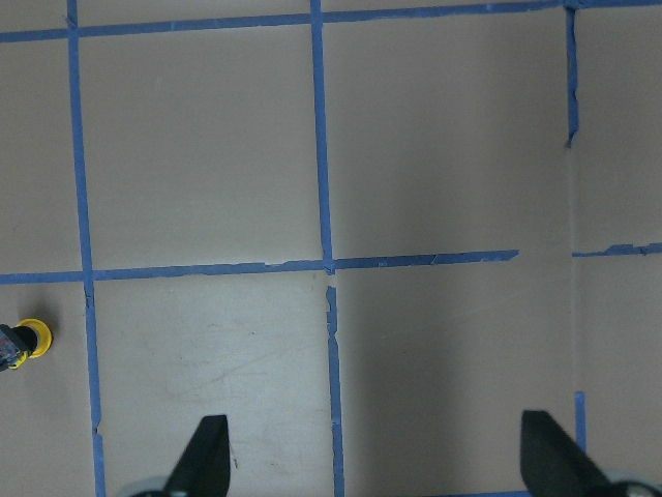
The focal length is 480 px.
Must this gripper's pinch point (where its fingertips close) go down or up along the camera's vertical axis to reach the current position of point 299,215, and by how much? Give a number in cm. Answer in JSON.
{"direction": "up", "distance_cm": 9.0}

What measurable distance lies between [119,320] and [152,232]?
0.09m

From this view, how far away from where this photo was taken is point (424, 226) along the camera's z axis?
467 millimetres

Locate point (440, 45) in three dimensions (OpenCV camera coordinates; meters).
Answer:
(0.101, -0.195, 0.461)

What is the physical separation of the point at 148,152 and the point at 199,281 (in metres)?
0.14

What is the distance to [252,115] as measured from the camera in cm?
46.6

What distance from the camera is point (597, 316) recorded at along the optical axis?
18.40 inches

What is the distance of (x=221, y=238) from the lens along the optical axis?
471mm

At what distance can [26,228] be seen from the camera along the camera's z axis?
18.65 inches

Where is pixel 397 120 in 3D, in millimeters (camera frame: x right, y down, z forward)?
(60, -123, 464)

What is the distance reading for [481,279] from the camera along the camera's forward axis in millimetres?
468

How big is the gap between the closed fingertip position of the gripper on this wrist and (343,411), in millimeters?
331

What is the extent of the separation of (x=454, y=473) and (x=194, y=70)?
471mm

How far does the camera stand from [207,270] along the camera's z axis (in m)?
0.47

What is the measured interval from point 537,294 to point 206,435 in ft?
1.34

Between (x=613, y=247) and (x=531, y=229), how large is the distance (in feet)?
0.27

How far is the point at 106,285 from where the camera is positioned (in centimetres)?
47.4

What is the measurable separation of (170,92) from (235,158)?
90 mm

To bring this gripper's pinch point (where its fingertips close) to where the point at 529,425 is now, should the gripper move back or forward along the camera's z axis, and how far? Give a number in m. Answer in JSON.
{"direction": "back", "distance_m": 0.022}

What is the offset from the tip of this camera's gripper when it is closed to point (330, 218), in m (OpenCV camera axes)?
(-0.017, -0.086, 0.308)

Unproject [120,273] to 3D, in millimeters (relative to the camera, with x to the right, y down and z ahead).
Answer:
(-213, 26, 474)

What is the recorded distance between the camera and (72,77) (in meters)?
0.47
